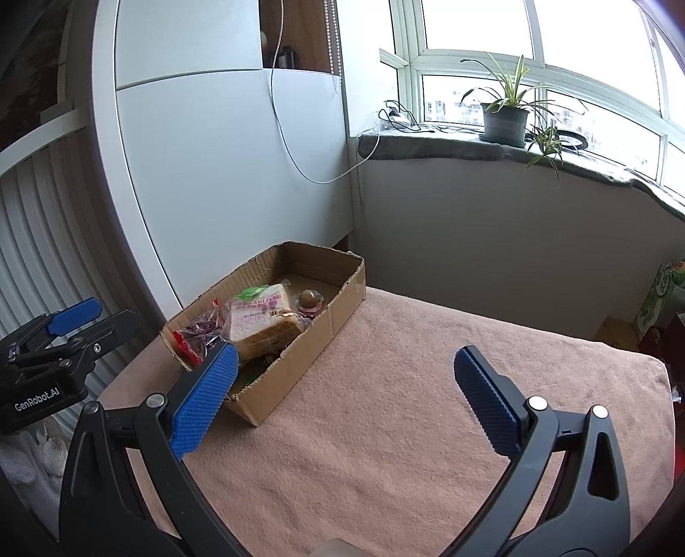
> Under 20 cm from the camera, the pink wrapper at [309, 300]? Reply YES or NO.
NO
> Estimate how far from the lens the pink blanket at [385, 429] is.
around 22.6 cm
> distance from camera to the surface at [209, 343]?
around 27.5 cm
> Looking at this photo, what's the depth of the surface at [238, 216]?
around 48.1 cm
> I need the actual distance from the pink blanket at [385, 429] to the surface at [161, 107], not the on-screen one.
around 52.0 cm
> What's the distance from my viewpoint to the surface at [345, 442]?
around 21.8 cm
